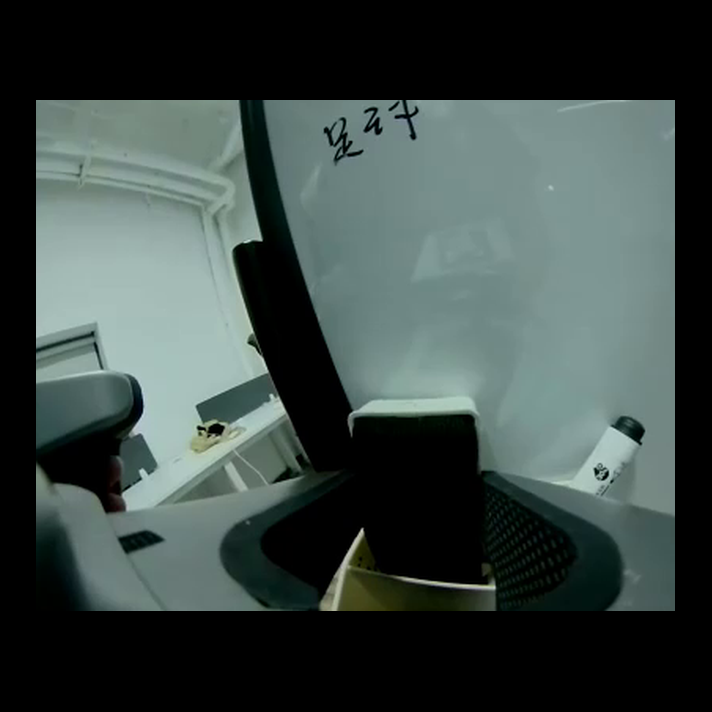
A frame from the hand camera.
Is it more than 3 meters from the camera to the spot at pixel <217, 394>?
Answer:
No
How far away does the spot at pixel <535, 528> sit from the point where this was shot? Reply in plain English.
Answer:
0.043 meters, roughly.
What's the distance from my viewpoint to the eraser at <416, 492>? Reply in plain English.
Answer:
About 0.082 meters from the camera.
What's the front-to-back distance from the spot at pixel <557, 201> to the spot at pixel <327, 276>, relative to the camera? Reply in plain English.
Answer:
The gap is 0.058 meters.
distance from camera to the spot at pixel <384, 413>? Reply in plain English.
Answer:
I'd estimate 0.092 meters.
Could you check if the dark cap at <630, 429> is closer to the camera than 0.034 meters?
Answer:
No
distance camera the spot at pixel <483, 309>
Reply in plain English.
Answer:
The camera is 0.083 meters from the spot at pixel <483, 309>.
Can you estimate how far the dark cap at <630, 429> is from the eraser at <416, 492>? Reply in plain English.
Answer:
About 0.095 meters, straight-line.
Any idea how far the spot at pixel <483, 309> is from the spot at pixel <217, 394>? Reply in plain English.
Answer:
Close to 2.274 meters.
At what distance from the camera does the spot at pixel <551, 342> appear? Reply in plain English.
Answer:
Looks like 0.072 meters.
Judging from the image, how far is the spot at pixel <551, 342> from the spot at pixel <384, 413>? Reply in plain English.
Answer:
Roughly 0.073 meters.
